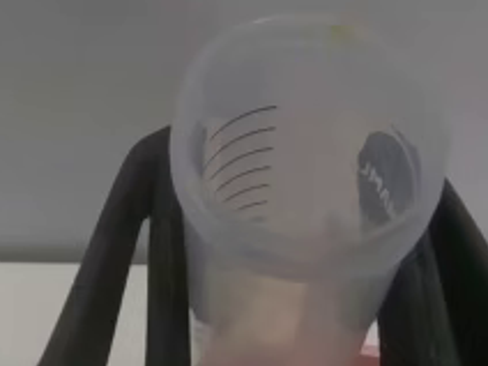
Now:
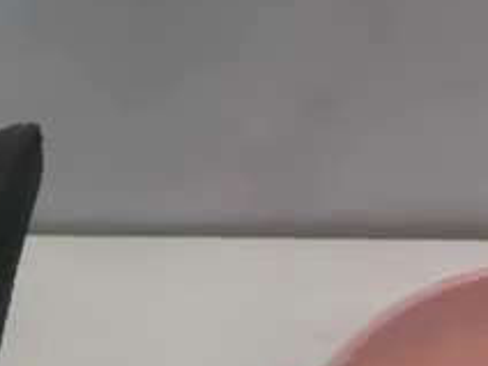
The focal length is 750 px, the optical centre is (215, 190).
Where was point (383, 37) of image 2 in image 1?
[143, 49]
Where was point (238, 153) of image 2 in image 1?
[4, 173]
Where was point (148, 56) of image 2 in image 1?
out of view
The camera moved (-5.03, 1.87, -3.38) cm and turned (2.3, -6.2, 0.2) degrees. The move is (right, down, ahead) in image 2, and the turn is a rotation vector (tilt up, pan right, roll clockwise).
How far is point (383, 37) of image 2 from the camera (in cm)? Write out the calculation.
Same point in image 1: (143, 49)
Lens distortion: small
Without the rotation = (143, 49) rotated by (-2.3, 6.2, -0.2) degrees = (224, 81)
Parallax in x = 224 - 383 = -159 px
Pixels from centre = 224 - 215 = 9 px
Depth = (focal length * move right - pixels from centre * move ahead) / parallax = (750 * (-5.03) - 9 * (-3.38)) / (-159) = (-3772.5 - (-30.42)) / (-159) = -3742.08 / (-159) = 23.5 cm
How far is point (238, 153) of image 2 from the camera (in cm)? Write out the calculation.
Same point in image 1: (4, 173)
Lens distortion: small
Without the rotation = (4, 173) rotated by (-2.3, 6.2, -0.2) degrees = (89, 204)
Parallax in x = 89 - 238 = -149 px
Pixels from centre = 89 - 215 = -126 px
Depth = (focal length * move right - pixels from centre * move ahead) / parallax = (750 * (-5.03) - (-126) * (-3.38)) / (-149) = (-3772.5 - 425.88) / (-149) = -4198.38 / (-149) = 28.2 cm
